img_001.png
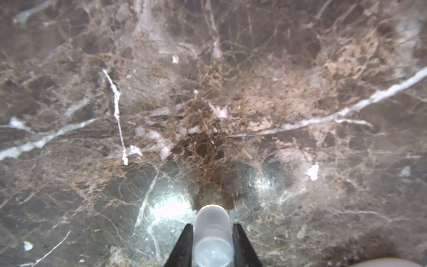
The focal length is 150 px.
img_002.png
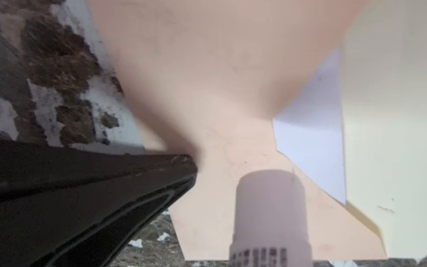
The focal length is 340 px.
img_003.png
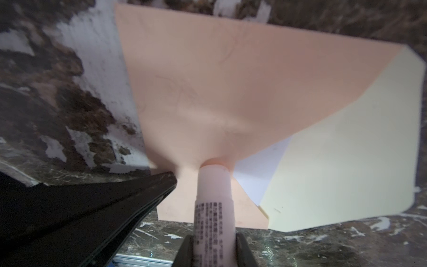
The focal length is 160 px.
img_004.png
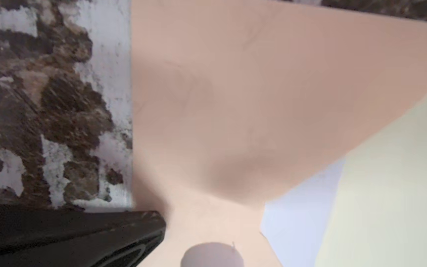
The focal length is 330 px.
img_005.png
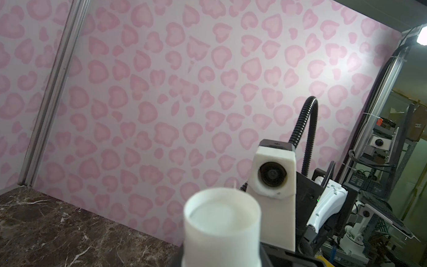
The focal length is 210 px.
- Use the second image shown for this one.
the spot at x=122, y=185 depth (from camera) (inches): 5.2
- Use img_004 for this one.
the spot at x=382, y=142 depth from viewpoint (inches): 5.2
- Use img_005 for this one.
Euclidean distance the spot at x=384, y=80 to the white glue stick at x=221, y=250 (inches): 34.8
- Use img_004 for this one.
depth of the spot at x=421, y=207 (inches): 5.5
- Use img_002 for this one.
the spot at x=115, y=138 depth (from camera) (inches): 6.5
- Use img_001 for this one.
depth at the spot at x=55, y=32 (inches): 3.2
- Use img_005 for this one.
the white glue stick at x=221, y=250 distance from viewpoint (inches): 2.2
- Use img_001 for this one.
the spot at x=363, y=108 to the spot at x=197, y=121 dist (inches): 4.2
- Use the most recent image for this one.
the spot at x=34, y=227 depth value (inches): 21.9
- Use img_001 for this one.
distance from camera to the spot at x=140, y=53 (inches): 3.3
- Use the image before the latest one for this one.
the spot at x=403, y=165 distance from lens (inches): 5.3
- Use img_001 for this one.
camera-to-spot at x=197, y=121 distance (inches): 3.7
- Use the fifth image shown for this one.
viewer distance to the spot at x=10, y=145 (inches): 24.5
